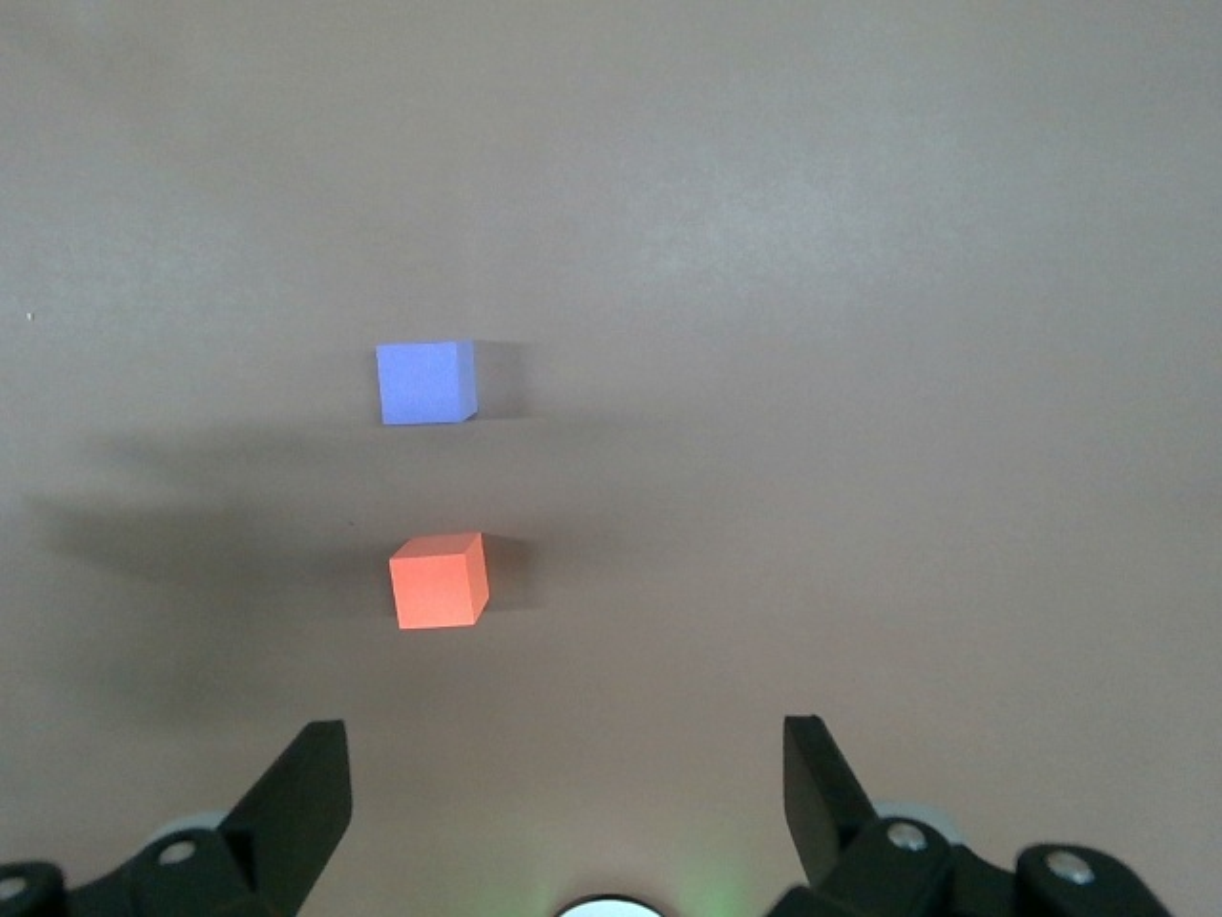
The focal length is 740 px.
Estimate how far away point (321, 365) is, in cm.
61.7
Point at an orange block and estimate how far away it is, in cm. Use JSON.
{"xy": [440, 572], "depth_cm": 59.0}
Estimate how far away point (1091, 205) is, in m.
0.567
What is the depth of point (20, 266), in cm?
60.9
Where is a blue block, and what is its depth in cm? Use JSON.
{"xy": [426, 377], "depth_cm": 55.6}
